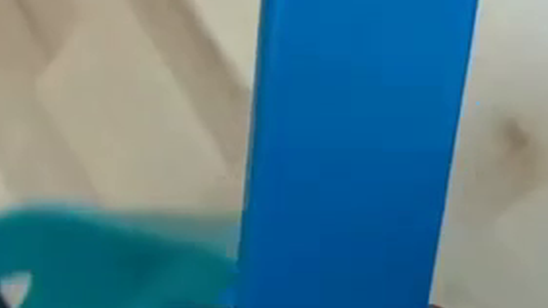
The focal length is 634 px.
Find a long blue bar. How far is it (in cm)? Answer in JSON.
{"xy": [365, 160], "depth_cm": 9.0}
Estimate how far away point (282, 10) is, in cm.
8.5
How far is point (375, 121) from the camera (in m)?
0.09
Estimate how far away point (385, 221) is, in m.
0.09
